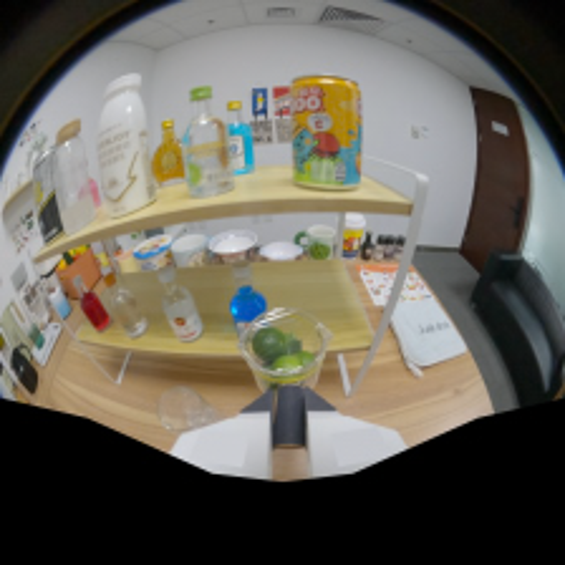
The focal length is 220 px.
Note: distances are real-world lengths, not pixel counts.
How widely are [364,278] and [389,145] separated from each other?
5.807 feet

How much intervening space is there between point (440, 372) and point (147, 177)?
1.854 feet

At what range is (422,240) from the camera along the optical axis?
7.160 ft

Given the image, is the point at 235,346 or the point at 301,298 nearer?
the point at 235,346

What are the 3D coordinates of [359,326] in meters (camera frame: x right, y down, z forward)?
(0.098, 0.054, 0.266)

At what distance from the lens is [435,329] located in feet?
1.365

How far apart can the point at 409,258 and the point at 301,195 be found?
0.103 metres

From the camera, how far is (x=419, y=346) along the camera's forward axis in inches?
15.09

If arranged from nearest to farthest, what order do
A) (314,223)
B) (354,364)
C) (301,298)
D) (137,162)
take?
(137,162)
(301,298)
(354,364)
(314,223)

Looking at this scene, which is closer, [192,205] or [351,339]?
[192,205]

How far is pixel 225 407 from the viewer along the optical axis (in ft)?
1.084

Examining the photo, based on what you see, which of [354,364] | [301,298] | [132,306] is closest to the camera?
[132,306]

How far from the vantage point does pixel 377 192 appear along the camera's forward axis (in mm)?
156

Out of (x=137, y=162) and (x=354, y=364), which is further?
(x=354, y=364)

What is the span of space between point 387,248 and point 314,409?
673 millimetres

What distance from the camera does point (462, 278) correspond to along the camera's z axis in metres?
1.784

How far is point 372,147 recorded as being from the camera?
1.597 metres

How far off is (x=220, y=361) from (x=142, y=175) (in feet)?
1.192

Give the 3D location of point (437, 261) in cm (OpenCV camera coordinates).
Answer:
(178.4, -26.5, 207.2)

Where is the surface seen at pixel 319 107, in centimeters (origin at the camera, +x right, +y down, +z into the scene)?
(2.4, -11.9, 11.0)

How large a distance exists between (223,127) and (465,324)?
1988 millimetres

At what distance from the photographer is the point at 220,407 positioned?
1.085ft

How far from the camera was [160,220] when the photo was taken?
0.460 feet
